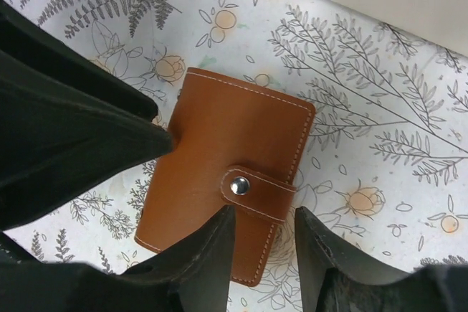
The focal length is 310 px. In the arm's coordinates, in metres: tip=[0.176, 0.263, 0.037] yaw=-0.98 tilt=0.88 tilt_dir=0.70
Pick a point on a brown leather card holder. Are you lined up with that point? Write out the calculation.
Brown leather card holder: pixel (239, 127)
Where the gripper would land if it went straight down: (267, 210)
Error right in the picture ≈ -0.014 m
Error up in the picture ≈ 0.043 m
Picture right, in the arm's axes = (cos(yaw), sin(yaw)) = (cos(-0.98), sin(-0.98)) = (0.557, -0.830)
Picture up, in the arm's axes = (-sin(yaw), cos(yaw)) = (0.830, 0.557)
Move = error right · picture right + error up · picture up = -0.014 · (0.557, -0.830) + 0.043 · (0.830, 0.557) = (0.028, 0.036) m
Goal = tip + move = (0.176, 0.263) + (0.028, 0.036) = (0.204, 0.299) m
Distance to move = √(0.028² + 0.036²) = 0.046 m
Lined up (within 0.02 m)? 0.046 ≥ 0.02, so no
